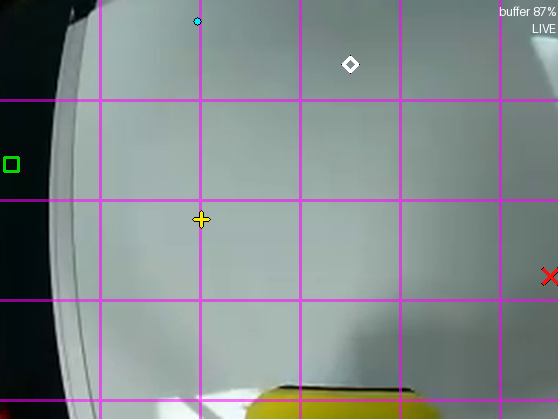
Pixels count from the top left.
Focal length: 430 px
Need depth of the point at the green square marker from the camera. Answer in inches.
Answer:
~9.9 in
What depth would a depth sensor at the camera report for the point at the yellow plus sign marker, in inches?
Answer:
~8.2 in
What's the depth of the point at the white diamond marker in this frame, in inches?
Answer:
~8.6 in
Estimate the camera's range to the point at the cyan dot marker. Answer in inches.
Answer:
~9.8 in
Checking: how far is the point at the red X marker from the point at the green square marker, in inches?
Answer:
~12.7 in
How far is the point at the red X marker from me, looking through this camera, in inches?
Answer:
~6.7 in
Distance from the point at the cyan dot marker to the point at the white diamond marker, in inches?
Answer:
~4.0 in
